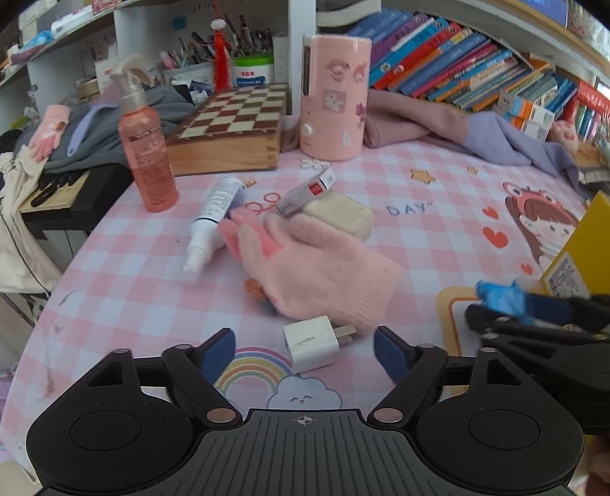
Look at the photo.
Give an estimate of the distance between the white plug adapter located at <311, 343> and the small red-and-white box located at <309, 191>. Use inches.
5.4 inches
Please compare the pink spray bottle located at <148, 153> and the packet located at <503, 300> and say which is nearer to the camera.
The packet
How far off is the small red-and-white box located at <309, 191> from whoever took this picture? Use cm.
24.1 centimeters
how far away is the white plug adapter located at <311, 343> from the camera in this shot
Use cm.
16.0 centimeters
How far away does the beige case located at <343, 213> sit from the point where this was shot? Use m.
0.234 meters
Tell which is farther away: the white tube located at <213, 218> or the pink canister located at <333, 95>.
The pink canister
